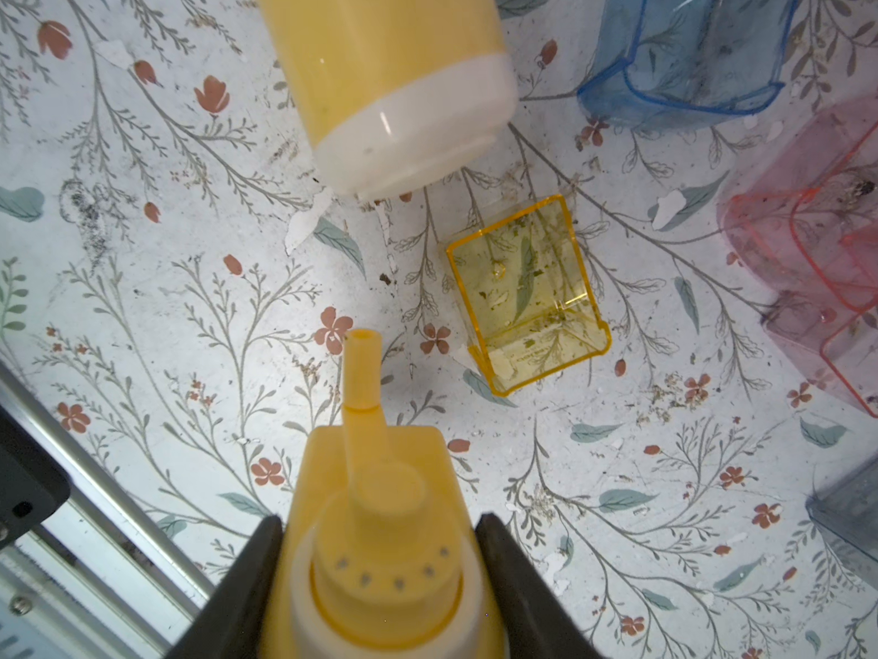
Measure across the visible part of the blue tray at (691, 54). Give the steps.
Actual span: about 7.6 cm
Edge pixels: (593, 61), (783, 61)
Span in the image = 783 - 593 = 190 px
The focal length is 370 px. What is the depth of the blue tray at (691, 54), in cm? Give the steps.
Distance = focal length * actual span / span in the image = 370 * 7.6 / 190 = 14.8 cm
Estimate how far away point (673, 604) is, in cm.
22.2
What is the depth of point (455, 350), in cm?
17.3
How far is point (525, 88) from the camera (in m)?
0.146
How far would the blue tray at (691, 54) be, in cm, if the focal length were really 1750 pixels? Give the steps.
Distance = focal length * actual span / span in the image = 1750 * 7.6 / 190 = 70.0 cm
